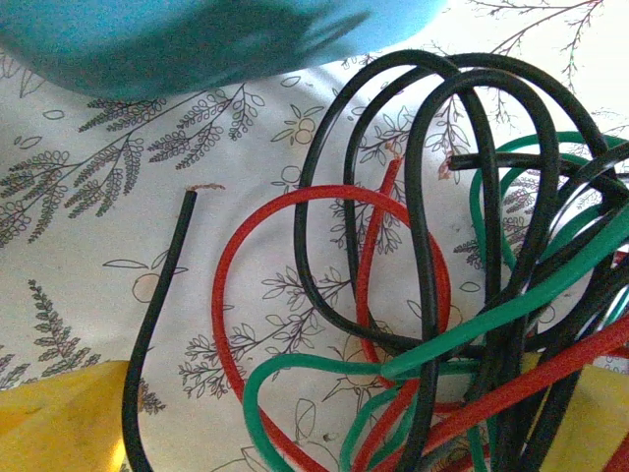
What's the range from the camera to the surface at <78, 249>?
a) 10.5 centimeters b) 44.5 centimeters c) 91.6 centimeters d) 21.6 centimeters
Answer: a
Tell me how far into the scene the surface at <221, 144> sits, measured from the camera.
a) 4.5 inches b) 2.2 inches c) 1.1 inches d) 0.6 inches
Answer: a
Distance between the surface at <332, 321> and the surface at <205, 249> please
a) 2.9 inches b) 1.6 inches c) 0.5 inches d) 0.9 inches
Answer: b
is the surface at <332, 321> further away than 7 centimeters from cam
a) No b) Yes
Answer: b
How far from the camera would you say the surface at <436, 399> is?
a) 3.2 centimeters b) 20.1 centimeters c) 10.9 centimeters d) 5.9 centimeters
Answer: c
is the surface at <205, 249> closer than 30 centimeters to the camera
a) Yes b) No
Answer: a
